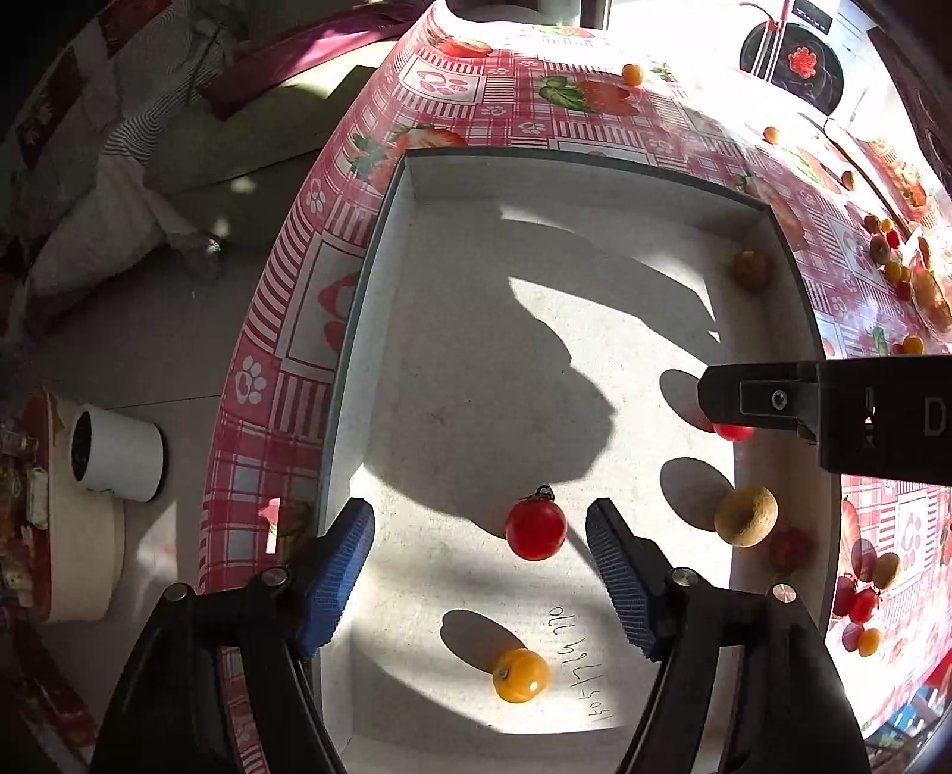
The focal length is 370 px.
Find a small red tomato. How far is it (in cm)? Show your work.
Pixel: (536, 525)
Endpoints: (507, 541), (563, 512)
Span in the image = √((563 - 507)² + (541 - 512)²) = 63 px
True span ≈ 2.2 cm
Depth = focal length · true span / span in the image = 370 · 2.2 / 63 = 12.9 cm
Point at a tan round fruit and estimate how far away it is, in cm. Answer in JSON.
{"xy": [745, 517], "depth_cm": 11.0}
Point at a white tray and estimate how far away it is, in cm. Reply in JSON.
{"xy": [543, 305], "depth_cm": 16.3}
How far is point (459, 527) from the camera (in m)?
0.139
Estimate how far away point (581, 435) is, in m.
0.146
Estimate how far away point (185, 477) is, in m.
0.761
